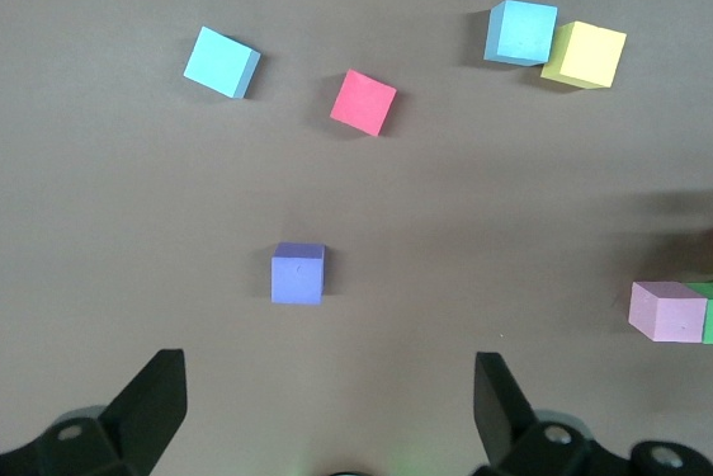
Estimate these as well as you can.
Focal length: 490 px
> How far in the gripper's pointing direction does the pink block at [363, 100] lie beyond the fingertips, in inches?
16.1 inches forward.
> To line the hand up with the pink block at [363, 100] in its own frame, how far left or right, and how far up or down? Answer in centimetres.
Shift 1.3 centimetres to the right and 13.3 centimetres up.
